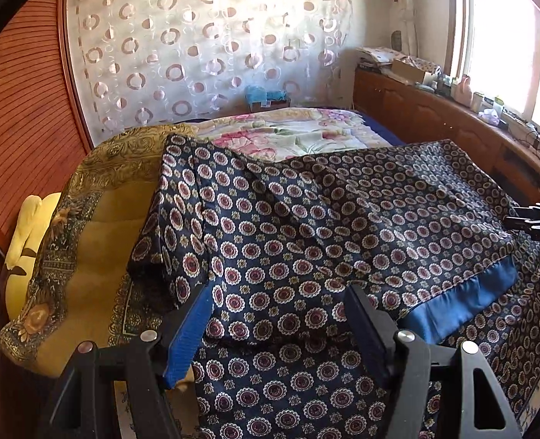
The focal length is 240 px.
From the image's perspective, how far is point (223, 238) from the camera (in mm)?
188

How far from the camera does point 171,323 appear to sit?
0.080m

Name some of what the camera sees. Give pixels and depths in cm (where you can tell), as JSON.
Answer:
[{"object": "navy medallion-print garment", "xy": [322, 218], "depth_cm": 23.1}, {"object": "circle-patterned curtain", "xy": [206, 49], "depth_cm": 144.2}, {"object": "yellow patterned cloth", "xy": [91, 241], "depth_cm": 15.0}, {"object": "floral quilt", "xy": [302, 133], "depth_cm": 106.8}, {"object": "yellow plush toy", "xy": [26, 237]}, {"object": "plain blue hem band", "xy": [464, 299]}]

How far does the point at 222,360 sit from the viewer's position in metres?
0.135

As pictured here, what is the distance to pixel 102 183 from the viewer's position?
0.675 ft

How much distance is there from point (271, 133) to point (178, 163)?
943 mm

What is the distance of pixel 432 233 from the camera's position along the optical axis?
0.218 m

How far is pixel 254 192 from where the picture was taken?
23.3cm

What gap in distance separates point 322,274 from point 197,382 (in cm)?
12.2

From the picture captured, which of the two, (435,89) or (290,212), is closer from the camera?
(290,212)

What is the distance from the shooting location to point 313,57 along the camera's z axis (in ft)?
5.473

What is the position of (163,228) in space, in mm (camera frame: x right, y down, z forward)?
(-66, 5, 137)

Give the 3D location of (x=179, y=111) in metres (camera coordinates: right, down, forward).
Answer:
(-0.738, -0.885, 1.702)

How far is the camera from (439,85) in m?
1.284

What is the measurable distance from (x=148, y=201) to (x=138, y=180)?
3.5 centimetres

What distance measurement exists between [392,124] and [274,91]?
100.5 centimetres

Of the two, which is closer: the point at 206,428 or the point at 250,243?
the point at 206,428

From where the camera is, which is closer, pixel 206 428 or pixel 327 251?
pixel 206 428
